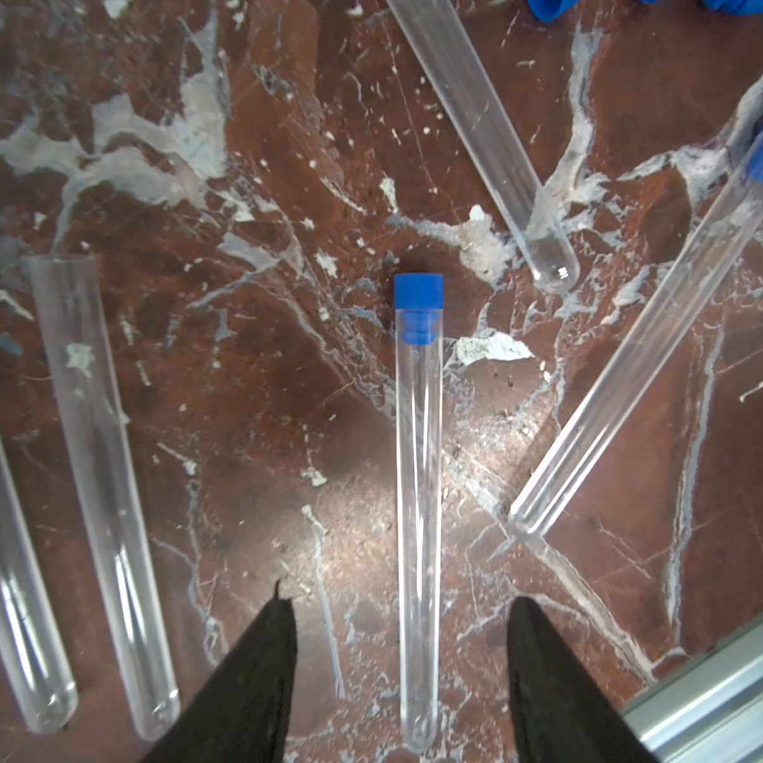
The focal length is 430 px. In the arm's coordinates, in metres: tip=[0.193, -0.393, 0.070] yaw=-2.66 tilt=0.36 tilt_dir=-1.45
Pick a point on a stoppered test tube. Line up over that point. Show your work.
Stoppered test tube: at (416, 463)
Spot straight below the gripper: (377, 508)
Error right in the image ≈ 0.013 m
Error up in the image ≈ 0.015 m
Image right, in the arm's axes = (cos(yaw), sin(yaw)) = (cos(-2.66), sin(-2.66)) = (-0.886, -0.463)
Image up, in the arm's axes = (-sin(yaw), cos(yaw)) = (0.463, -0.886)
Move = error right × image right + error up × image up = 0.013 × (-0.886, -0.463) + 0.015 × (0.463, -0.886) = (-0.005, -0.019) m
Goal = tip + move = (0.193, -0.393) + (-0.005, -0.019) = (0.188, -0.412) m
Length of the move = √((-0.005)² + (-0.019)²) = 0.01965 m
Lined up before the move (within 0.02 m)? 0.01965 < 0.02, so yes
